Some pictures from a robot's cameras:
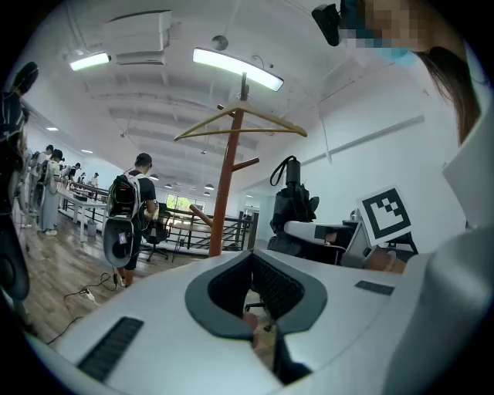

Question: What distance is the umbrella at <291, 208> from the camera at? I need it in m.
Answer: about 0.19 m

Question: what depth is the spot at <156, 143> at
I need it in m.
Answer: about 3.40 m

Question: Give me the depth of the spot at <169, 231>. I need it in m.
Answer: about 2.01 m

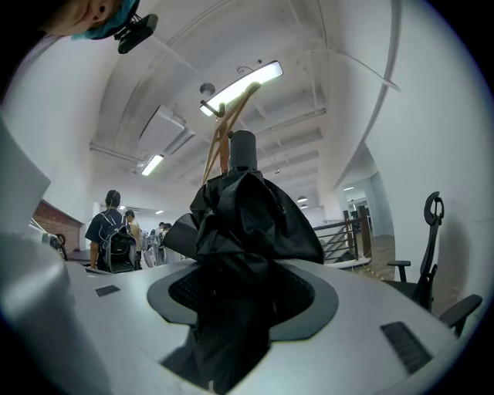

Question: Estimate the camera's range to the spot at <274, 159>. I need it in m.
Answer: about 3.72 m

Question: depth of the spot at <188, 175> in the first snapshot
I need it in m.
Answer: about 4.61 m

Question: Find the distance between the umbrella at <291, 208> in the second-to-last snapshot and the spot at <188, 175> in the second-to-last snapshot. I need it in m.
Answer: about 5.20 m

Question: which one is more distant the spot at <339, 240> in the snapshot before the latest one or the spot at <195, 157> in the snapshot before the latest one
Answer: the spot at <195, 157> in the snapshot before the latest one

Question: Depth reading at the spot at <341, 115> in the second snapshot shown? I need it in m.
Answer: about 1.41 m

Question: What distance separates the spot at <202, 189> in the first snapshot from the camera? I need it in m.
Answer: about 4.68 m

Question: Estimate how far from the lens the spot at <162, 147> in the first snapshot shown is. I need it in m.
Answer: about 3.64 m

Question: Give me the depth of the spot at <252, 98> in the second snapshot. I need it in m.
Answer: about 1.74 m

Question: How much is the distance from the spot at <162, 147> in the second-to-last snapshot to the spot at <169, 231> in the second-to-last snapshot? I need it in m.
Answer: about 3.43 m

